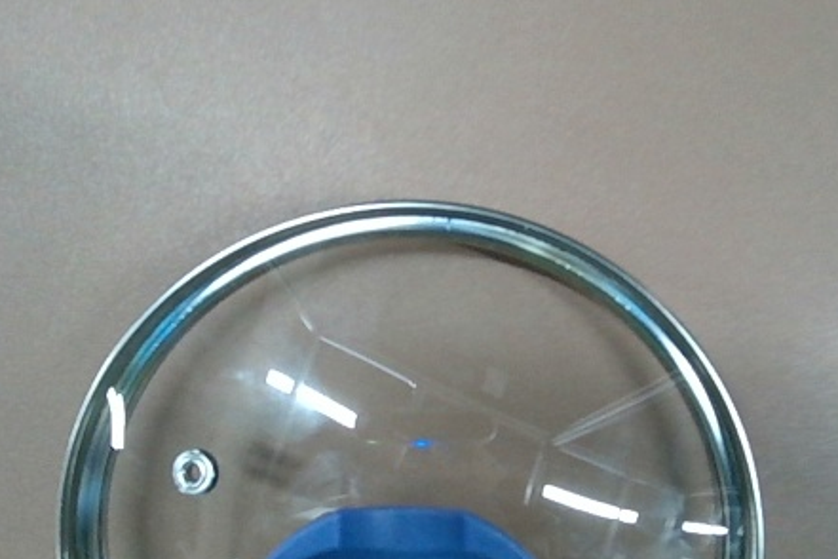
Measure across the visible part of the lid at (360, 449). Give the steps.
Actual size ≈ 17.1 cm
Edge pixels: (73, 438), (751, 464)
Apparent size = √((751 − 73)² + (464 − 438)²) = 678 px
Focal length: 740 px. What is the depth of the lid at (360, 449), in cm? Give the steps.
Distance = focal length × actual size ÷ apparent size = 740 × 17.1 ÷ 678 = 18.7 cm
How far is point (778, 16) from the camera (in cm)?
18.2
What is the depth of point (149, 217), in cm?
19.1
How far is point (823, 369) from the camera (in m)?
0.193
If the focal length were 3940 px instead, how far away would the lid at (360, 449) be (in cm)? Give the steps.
Distance = focal length × actual size ÷ apparent size = 3940 × 17.1 ÷ 678 = 99.4 cm
